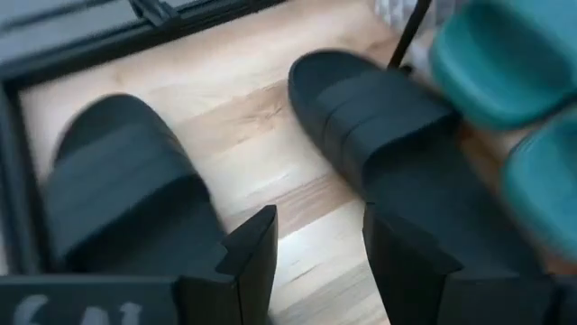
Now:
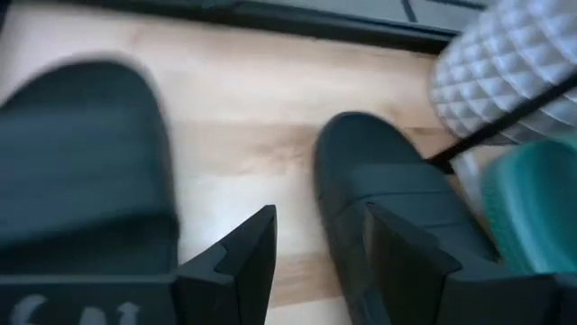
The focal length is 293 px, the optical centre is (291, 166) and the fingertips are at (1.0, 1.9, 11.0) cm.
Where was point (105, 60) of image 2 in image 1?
[106, 98]
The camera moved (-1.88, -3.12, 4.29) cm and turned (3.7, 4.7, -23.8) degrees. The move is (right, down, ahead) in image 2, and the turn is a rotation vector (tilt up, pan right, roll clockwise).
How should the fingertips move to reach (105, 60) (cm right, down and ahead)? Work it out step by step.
Same point in image 1: (106, 98)
Lens distortion: small
With the camera's turn undone = (106, 98) rotated by (-3.7, -4.7, 23.8) degrees = (117, 39)
Parallax in y = 39 − 60 = -21 px
Pixels from centre = 39 − 166 = -127 px
Depth = (focal length × move down − pixels from centre × move ahead) ÷ parallax = (293 × (-3.12) − (-127) × 4.29) ÷ (-21) = (-914.16 − (-544.83)) ÷ (-21) = -369.33 ÷ (-21) = 17.6 cm
Right of the camera ≈ -11.3 cm
Down from the camera ≈ -6.5 cm
From the fingertips = (right, down, depth) − fingertips = (-11.3, -6.5, 17.6) − (1.0, 1.9, 11.0) = (-12.3, -8.4, 6.6) cm
Between the fingers? no
